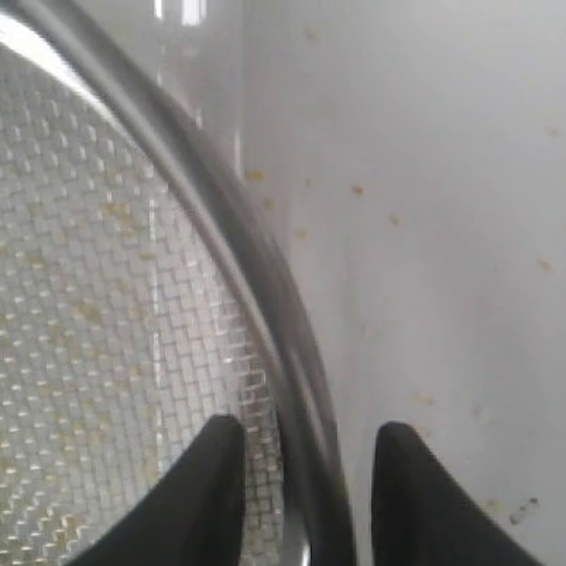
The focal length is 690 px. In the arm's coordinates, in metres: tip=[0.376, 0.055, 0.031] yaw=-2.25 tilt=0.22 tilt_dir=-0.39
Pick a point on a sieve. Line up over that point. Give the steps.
Sieve: pixel (81, 292)
Spot straight below the gripper: (315, 448)
Gap right in the picture ≈ -0.047 m
Gap up in the picture ≈ 0.031 m
Picture right, in the arm's axes = (cos(yaw), sin(yaw)) = (cos(-2.25), sin(-2.25)) = (-0.628, -0.778)
Picture up, in the arm's axes = (-sin(yaw), cos(yaw)) = (0.778, -0.628)
Move = gap right · picture right + gap up · picture up = -0.047 · (-0.628, -0.778) + 0.031 · (0.778, -0.628) = (0.054, 0.017) m
Goal = tip + move = (0.376, 0.055) + (0.054, 0.017) = (0.430, 0.072) m
Distance to move = √(0.054² + 0.017²) = 0.057 m
Lined up before moving (within 0.02 m)? 0.057 ≥ 0.02, so no
